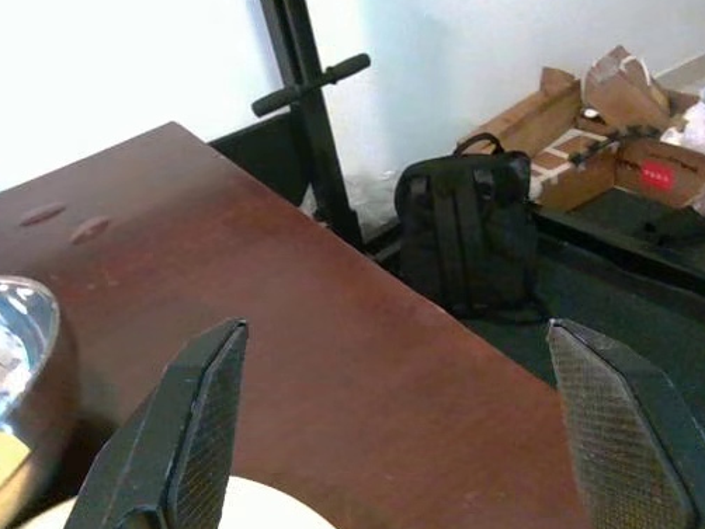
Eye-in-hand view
[request] If I'm looking through this camera, how far away is pixel (370, 380)? Use centimeters. Number only.
[reply] 27.6
[request] Need depth of pixel (478, 521) from the camera. Use centimeters. Number only.
[reply] 20.5
[request] How far back from pixel (157, 404) is pixel (517, 473) along the optical axis? Use centimeters. Number only.
[reply] 14.1
